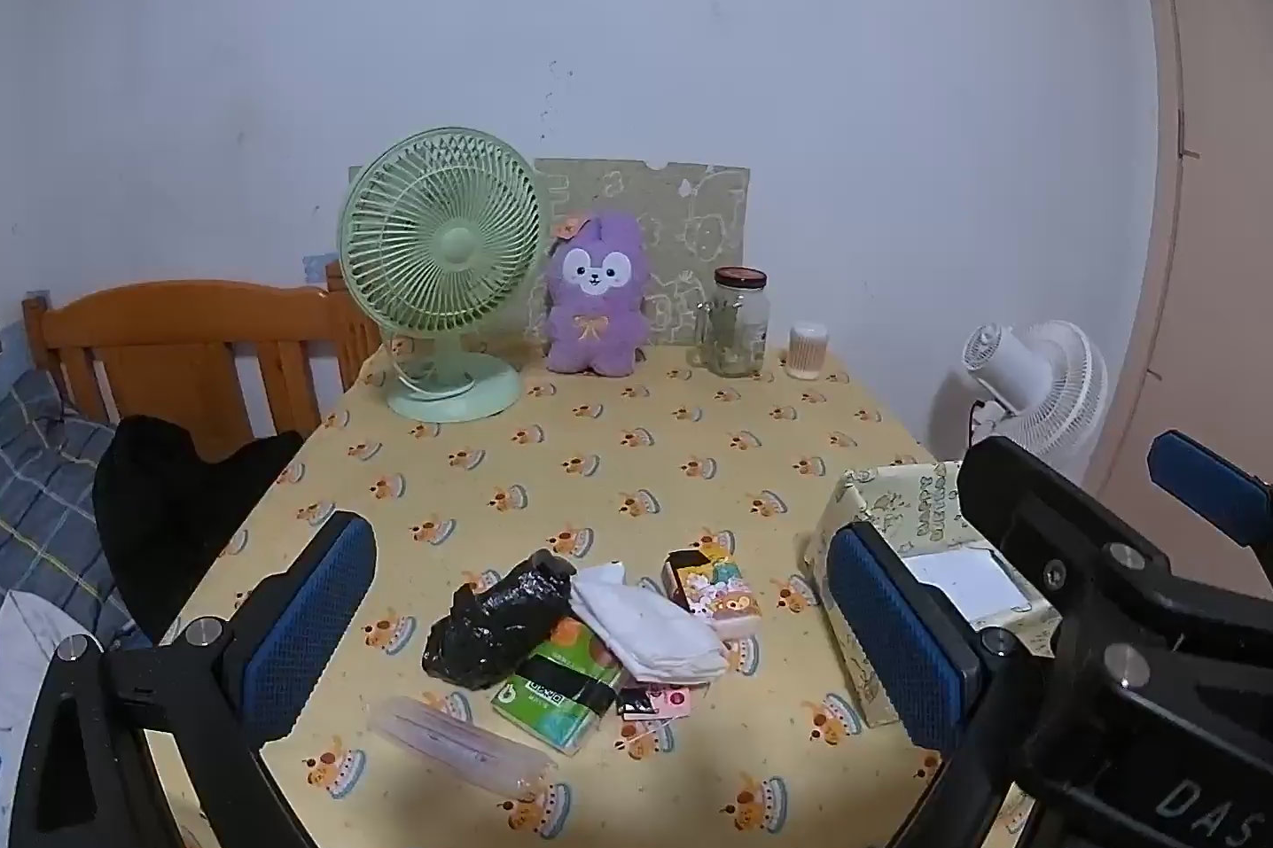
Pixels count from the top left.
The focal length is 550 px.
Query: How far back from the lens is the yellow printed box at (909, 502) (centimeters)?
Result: 34.9 cm
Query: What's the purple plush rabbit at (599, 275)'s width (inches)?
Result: 4.9 in
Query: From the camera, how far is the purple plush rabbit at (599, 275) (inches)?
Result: 28.1 in
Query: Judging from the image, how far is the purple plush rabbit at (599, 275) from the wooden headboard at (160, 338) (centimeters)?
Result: 81.1 cm
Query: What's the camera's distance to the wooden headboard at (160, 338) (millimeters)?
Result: 766 mm
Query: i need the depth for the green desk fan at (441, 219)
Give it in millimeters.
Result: 489 mm
